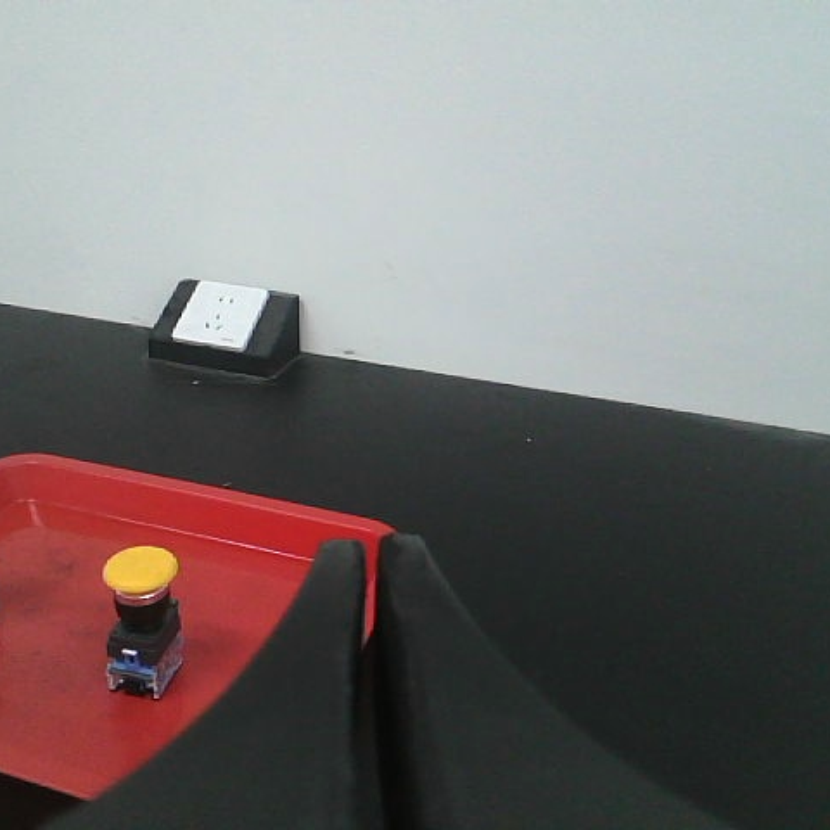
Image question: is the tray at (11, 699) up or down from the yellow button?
down
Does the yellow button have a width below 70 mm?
yes
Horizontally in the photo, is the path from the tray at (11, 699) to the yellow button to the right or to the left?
right
